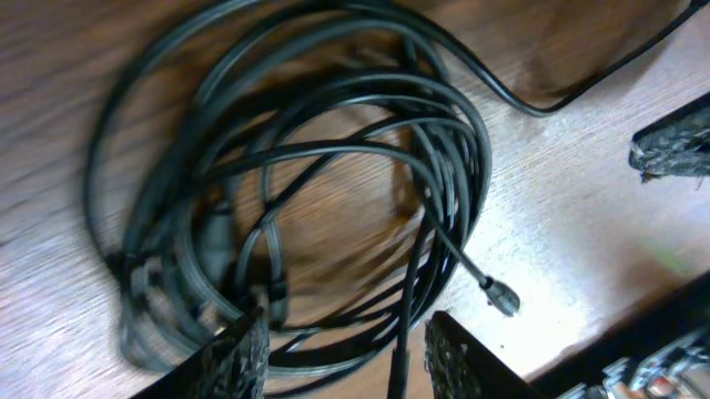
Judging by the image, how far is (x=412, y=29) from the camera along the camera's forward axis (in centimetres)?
10.5

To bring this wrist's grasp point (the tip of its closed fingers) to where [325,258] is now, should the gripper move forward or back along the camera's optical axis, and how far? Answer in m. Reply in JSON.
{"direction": "forward", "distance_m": 0.052}

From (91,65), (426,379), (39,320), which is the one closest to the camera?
(91,65)

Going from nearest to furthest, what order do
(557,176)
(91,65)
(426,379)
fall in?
(91,65) → (557,176) → (426,379)

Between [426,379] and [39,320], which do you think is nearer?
[39,320]

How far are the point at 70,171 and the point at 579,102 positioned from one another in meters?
0.185

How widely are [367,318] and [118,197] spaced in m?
0.116

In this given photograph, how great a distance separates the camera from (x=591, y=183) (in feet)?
0.618

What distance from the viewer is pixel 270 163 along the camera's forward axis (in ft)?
0.354

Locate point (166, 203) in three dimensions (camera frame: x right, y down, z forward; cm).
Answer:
(-5.7, 0.1, 10.8)

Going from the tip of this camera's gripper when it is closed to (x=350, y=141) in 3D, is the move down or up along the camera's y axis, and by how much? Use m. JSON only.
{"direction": "up", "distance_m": 0.053}

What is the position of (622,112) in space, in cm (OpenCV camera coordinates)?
(12.5, -4.1, 16.7)

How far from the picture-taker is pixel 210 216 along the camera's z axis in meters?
0.116

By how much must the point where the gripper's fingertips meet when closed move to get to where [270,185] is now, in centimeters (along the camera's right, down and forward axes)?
(-2.7, -3.9, 2.4)

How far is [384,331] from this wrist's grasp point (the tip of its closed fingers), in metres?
0.085

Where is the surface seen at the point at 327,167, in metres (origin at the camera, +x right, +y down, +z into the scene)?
(-0.010, -0.011, 0.124)

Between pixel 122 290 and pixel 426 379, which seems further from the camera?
pixel 426 379

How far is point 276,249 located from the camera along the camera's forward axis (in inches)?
5.19

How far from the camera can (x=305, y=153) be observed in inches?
4.31

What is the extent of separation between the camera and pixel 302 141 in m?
0.116

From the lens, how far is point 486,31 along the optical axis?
0.391 ft

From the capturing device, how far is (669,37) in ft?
0.498

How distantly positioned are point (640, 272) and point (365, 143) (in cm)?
28.1

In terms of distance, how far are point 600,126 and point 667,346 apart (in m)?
0.272

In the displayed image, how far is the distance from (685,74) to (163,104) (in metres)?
0.223

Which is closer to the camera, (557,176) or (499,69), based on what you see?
(499,69)
